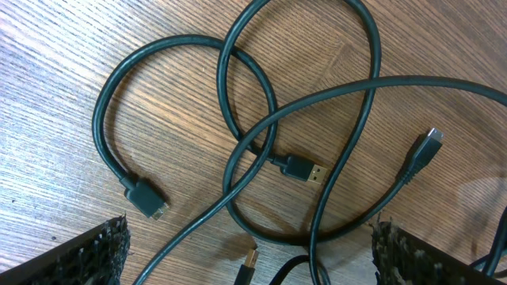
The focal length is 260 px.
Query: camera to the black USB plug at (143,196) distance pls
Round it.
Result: 15 cm.
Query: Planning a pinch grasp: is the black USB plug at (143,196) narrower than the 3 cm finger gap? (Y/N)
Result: Y.
